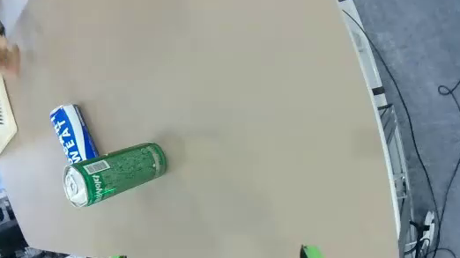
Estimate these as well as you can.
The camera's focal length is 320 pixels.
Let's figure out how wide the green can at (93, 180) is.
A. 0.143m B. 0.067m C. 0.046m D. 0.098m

C. 0.046m

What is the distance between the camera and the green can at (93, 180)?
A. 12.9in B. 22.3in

A. 12.9in

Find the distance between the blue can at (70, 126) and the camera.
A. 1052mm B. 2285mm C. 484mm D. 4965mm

C. 484mm

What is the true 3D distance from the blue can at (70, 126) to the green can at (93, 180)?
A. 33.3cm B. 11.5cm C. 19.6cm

C. 19.6cm

